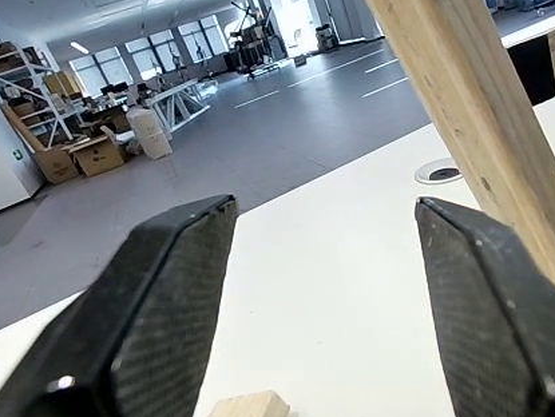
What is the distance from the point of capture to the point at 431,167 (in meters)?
0.412

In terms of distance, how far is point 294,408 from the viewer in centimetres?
22.1

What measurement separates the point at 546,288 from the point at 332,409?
17.9cm

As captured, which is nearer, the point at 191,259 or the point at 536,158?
the point at 191,259

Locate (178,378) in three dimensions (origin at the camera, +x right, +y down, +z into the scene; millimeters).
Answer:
(-16, 28, 73)

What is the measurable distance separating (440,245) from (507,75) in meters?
0.080

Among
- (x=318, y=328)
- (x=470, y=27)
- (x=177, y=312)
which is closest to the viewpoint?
(x=177, y=312)

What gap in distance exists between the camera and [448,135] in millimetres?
153

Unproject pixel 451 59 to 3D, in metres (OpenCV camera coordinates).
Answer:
(0.055, -0.048, 0.121)

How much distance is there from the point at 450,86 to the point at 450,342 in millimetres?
91

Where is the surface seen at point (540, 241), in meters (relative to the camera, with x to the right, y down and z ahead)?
(0.103, 0.013, 0.148)

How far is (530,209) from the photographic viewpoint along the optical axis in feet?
0.456

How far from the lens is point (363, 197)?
0.410 meters

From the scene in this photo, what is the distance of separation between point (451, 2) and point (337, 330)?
20.0 cm

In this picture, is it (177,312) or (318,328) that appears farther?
(318,328)

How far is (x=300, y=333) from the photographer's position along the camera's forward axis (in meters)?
0.269

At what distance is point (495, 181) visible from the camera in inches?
5.72

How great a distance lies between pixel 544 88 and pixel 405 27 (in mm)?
64

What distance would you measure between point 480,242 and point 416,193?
1.071 ft

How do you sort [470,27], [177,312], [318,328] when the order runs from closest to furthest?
[177,312]
[470,27]
[318,328]

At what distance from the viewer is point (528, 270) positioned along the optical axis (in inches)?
2.35

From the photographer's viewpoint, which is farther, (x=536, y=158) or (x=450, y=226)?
(x=536, y=158)

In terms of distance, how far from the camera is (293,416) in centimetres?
21.6
